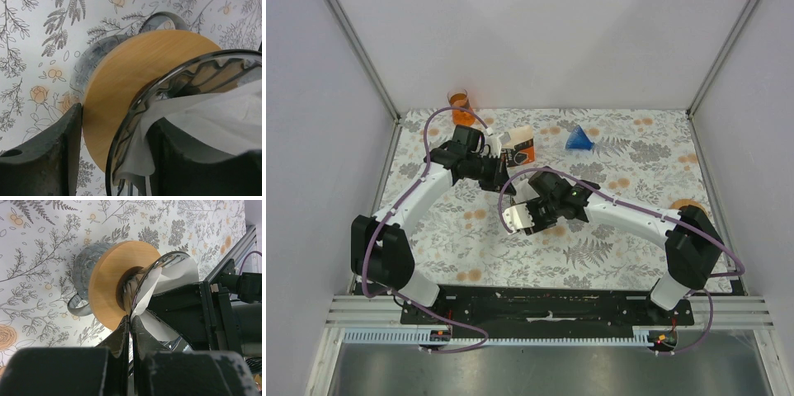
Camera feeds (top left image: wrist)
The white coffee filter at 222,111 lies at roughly 0.120 m from the camera.
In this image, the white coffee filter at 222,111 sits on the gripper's right.
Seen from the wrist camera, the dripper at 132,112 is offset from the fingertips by 0.010 m to the right.
